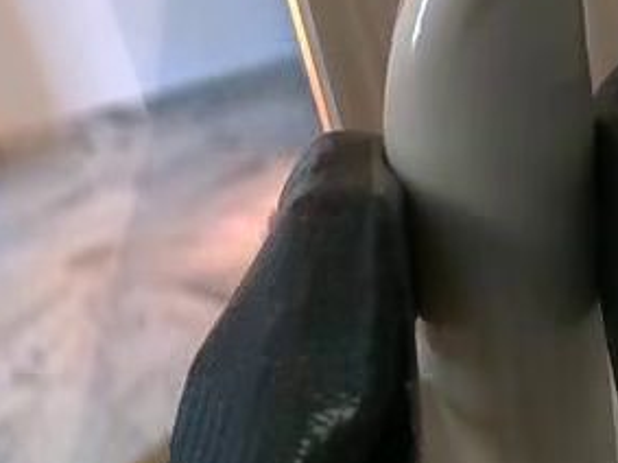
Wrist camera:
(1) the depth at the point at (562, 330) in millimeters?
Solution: It's about 90 millimeters away.
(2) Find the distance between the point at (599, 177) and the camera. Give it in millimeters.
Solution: It's about 84 millimeters away.
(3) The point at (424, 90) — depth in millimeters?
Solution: 78 millimeters, roughly.
